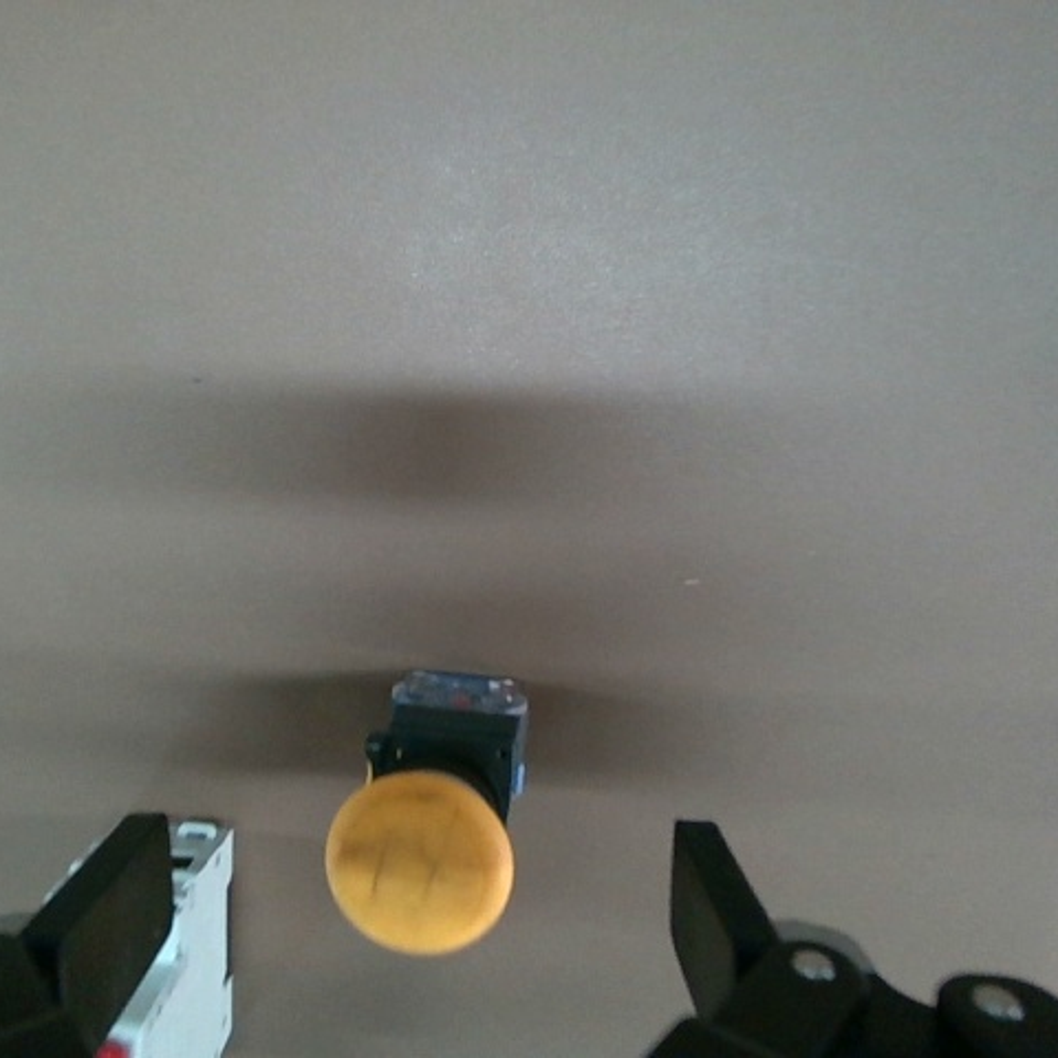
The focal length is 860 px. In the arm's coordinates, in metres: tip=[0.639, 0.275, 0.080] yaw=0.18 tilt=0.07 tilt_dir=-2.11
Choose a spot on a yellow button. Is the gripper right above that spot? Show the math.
Yellow button: pixel (419, 858)
Spot straight below the gripper: (433, 824)
Gap right in the image ≈ -0.003 m
Gap up in the image ≈ -0.007 m
Image right, in the arm's axes = (cos(yaw), sin(yaw)) = (cos(0.18), sin(0.18)) = (0.984, 0.179)
Image up, in the arm's axes = (-sin(yaw), cos(yaw)) = (-0.179, 0.984)
Move = gap right · image right + gap up · image up = -0.003 · (0.984, 0.179) + (-0.007) · (-0.179, 0.984) = (-0.002, -0.007) m
New position = tip + move = (0.639, 0.275) + (-0.002, -0.007) = (0.637, 0.268) m
Distance to move = √((-0.002)² + (-0.007)²) = 0.007 m
Lined up (within 0.02 m)? 0.007 < 0.02, so yes
